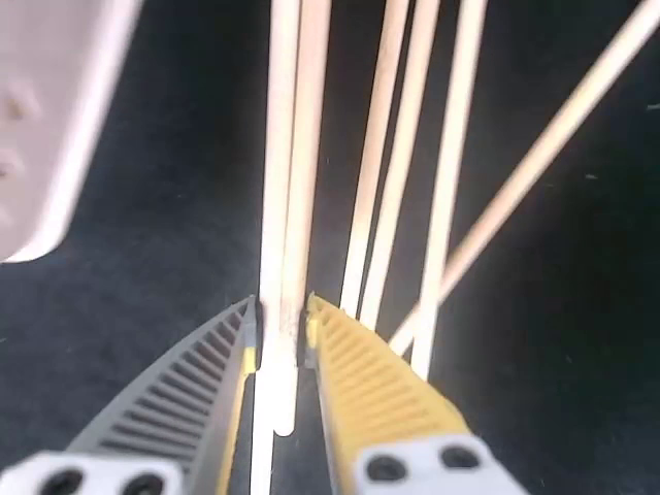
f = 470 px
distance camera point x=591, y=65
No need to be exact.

It's roughly 13 centimeters from the lens.

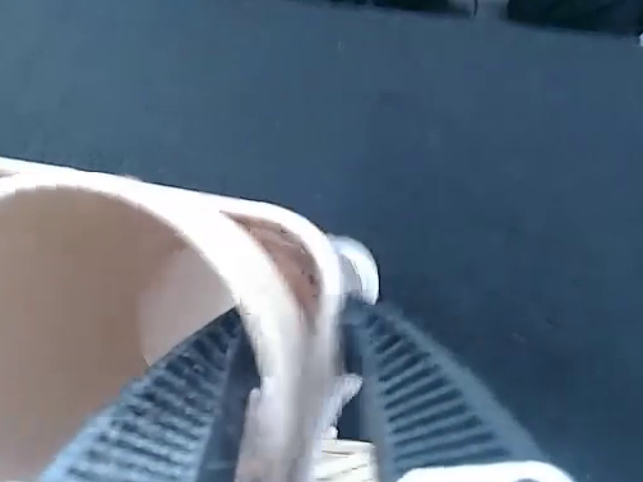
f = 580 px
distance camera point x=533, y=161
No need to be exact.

It's roughly 34 centimeters from the lens.

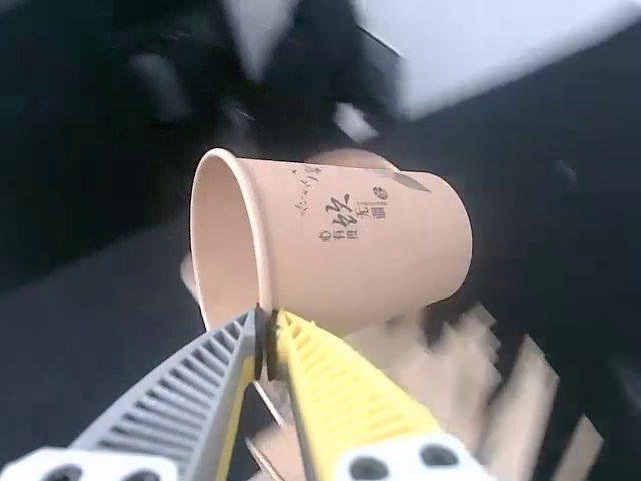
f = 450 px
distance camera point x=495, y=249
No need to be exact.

It's roughly 46 centimeters from the lens.

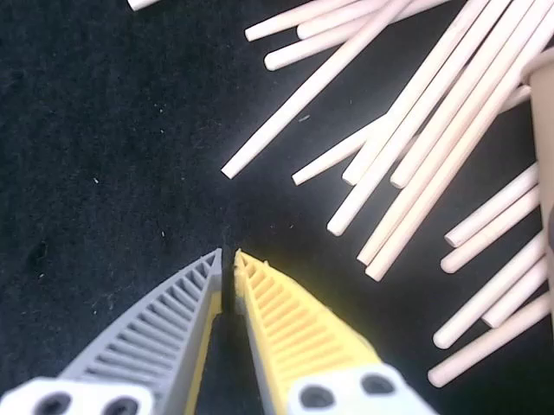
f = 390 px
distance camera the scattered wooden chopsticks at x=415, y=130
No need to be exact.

It's roughly 14 centimeters from the lens.

